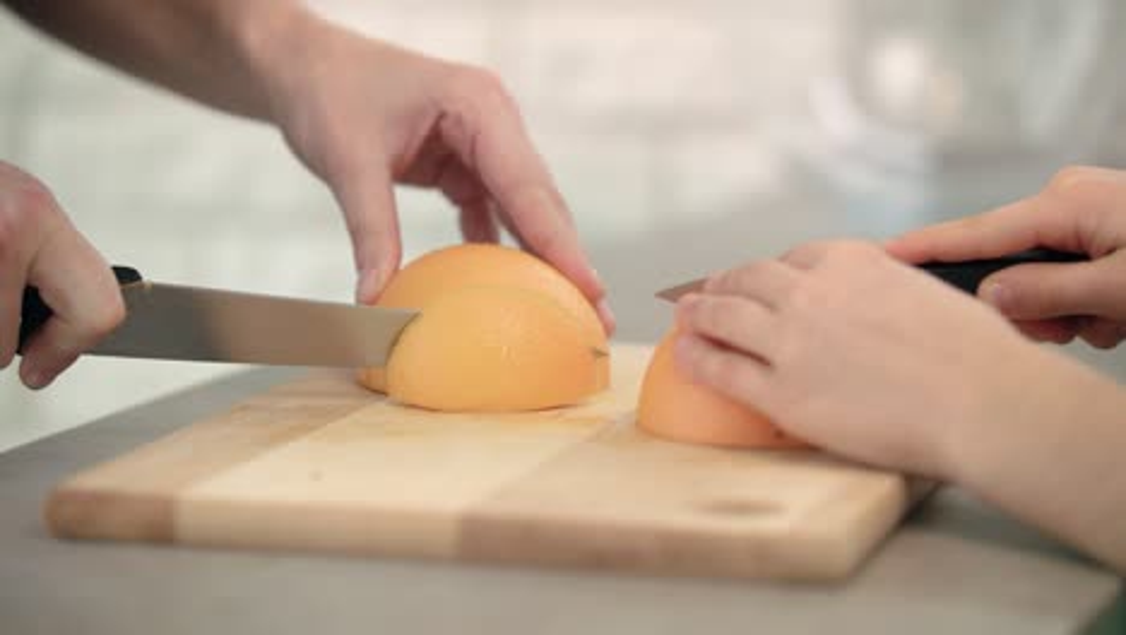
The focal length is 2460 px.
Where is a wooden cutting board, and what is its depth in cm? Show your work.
Position in the image: (487, 484)
Edge pixels: (61, 484), (905, 506)
Apparent span = √((905 - 61)² + (506 - 484)²) = 844 px
Physical span ≈ 34.4 cm
Depth = focal length · physical span / apparent span = 2460 · 34.4 / 844 = 100.3 cm
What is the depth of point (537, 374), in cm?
115.1
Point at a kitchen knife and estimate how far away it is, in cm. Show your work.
Position in the image: (941, 270)
Edge pixels: (658, 294), (1081, 256)
Apparent span = √((1081 - 658)² + (294 - 256)²) = 425 px
Physical span ≈ 19.7 cm
Depth = focal length · physical span / apparent span = 2460 · 19.7 / 425 = 114.0 cm
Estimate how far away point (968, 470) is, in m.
0.953
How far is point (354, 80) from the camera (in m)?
1.369
